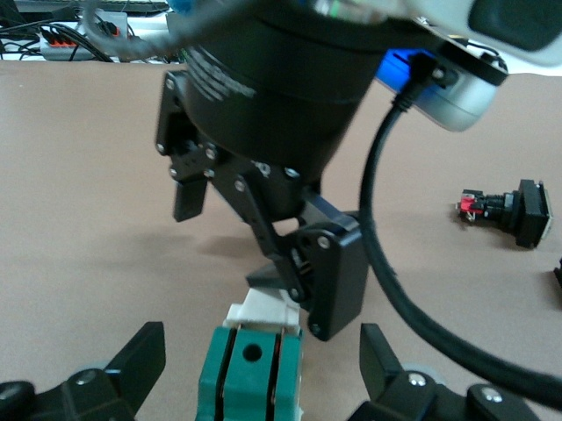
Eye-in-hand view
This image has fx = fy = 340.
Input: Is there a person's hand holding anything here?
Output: No, there is no person's hand in view.
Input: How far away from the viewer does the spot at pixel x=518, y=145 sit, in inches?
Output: 15.5 inches.
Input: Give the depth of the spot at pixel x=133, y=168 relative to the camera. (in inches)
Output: 13.6 inches.
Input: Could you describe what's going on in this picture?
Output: A black robotic gripper on an arm reaches down over a tan surface, close to a green and white object at the bottom. A thick black cable curves down the right side, and a small black component with a red part lies on the surface nearby. Two black gripper fingers poke in from the bottom edge, and some cables are visible in the top left corner.
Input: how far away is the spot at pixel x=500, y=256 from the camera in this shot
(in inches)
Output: 10.2 inches.
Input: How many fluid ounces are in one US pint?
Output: There are 16 US fluid ounces in one US pint.
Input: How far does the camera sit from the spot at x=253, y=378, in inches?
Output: 5.6 inches.
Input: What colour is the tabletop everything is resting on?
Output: Light brown or tan.
